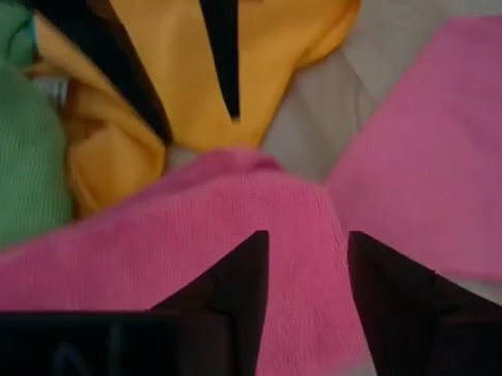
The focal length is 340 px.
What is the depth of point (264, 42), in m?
0.26
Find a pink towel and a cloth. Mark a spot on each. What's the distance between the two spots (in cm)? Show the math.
Pink towel: pixel (110, 265), depth ≈ 19.6 cm
Cloth: pixel (7, 194), depth ≈ 18.8 cm
Gap in the image plane ≈ 6.8 cm
Depth gap = 19.6 − 18.8 = 0.8 cm
Total distance = √(gap in the image plane² + depth gap²) = √(6.8² + 0.8²) = 6.8 cm
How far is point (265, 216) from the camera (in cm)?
20.7
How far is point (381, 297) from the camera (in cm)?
8.0
